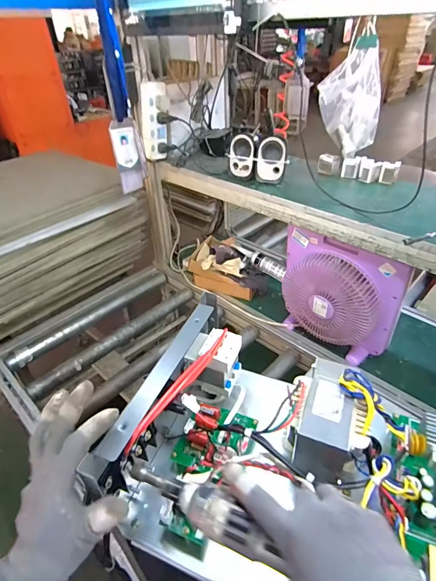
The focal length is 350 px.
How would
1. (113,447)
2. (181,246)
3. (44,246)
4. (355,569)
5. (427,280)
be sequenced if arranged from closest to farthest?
(355,569) < (113,447) < (44,246) < (427,280) < (181,246)

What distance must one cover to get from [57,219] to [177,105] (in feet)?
1.644

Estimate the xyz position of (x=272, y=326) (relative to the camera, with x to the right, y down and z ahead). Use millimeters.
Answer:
(172, 114, 1113)

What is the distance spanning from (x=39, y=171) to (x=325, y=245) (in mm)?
1064

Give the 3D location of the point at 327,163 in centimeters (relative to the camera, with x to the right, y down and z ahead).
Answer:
(30.9, -35.9, 100.0)

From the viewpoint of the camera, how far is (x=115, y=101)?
85.0cm

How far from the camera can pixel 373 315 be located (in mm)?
851

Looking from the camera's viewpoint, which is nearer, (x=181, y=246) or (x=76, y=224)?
(x=76, y=224)

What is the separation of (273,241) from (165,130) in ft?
2.386

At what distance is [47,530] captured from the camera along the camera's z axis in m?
0.292

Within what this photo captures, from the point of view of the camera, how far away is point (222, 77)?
1164 millimetres

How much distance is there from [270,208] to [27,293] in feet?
2.589

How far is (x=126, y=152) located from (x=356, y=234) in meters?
0.604

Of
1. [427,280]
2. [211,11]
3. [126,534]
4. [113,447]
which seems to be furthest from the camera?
[427,280]

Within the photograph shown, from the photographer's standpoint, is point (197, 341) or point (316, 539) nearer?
point (316, 539)

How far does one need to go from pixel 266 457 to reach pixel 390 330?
0.664 metres

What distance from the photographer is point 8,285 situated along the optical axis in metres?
1.034

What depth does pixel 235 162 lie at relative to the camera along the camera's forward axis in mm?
978

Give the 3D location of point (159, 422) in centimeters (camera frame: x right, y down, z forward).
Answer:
(-8.0, 18.2, 48.8)

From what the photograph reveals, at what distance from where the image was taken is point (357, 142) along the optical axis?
3.285ft

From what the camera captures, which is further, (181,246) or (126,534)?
(181,246)

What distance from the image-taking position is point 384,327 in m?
0.916

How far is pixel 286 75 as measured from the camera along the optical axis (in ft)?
4.642
